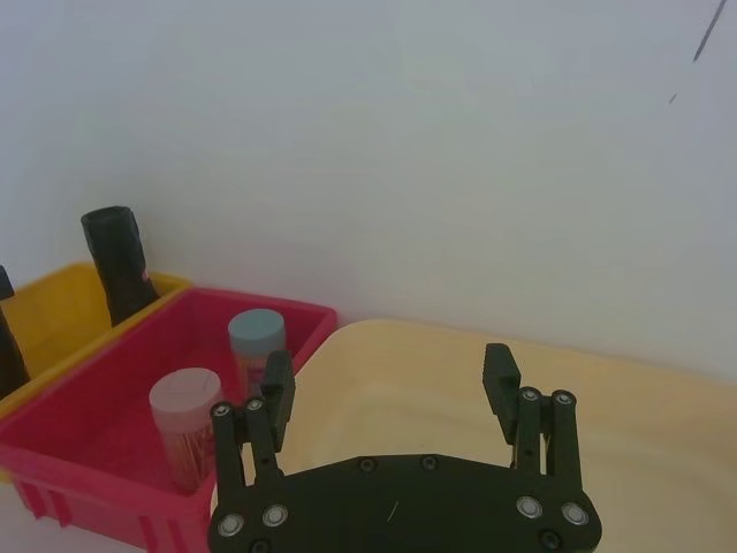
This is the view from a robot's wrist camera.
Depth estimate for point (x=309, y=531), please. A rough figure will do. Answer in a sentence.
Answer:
Point (x=309, y=531) lies at roughly 10 centimeters from the camera.
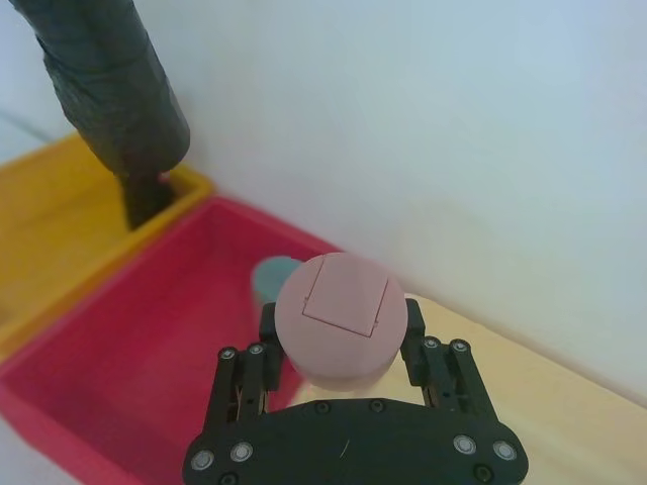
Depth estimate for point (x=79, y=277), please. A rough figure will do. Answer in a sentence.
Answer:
Point (x=79, y=277) lies at roughly 31 centimeters from the camera.
